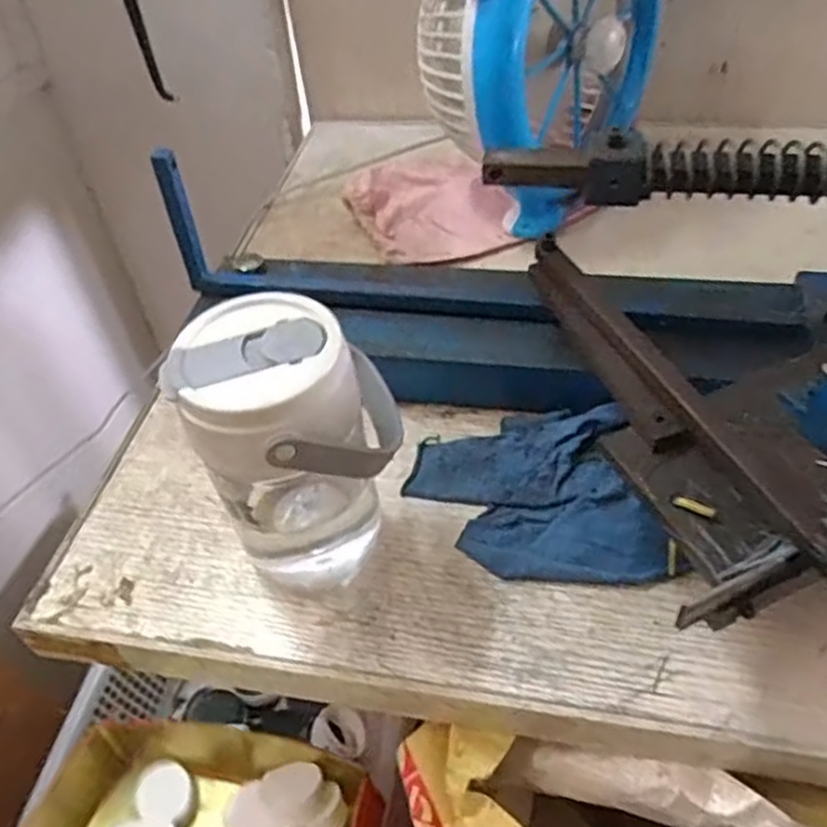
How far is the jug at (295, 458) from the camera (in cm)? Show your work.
Endpoints: (210, 308), (354, 576)
True size: about 15.4 cm
Apparent size = sqrt((354 - 210)^2 + (576 - 308)^2) = 304 px
Focal length: about 730 px
Distance = focal length * true size / apparent size = 730 * 15.4 / 304 = 37.0 cm
